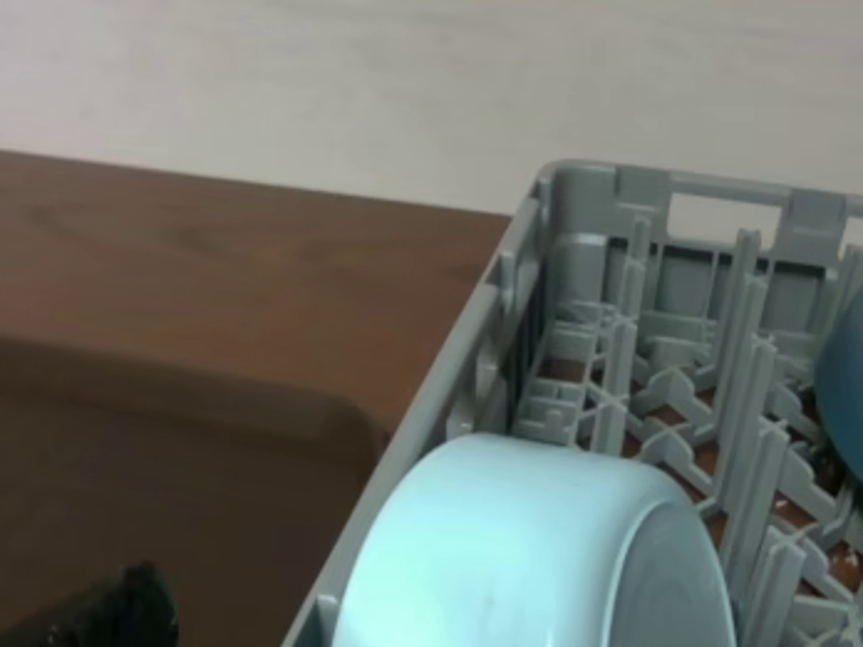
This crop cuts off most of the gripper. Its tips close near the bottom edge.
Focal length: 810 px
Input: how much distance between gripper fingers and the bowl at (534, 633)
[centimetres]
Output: roughly 5.4 centimeters
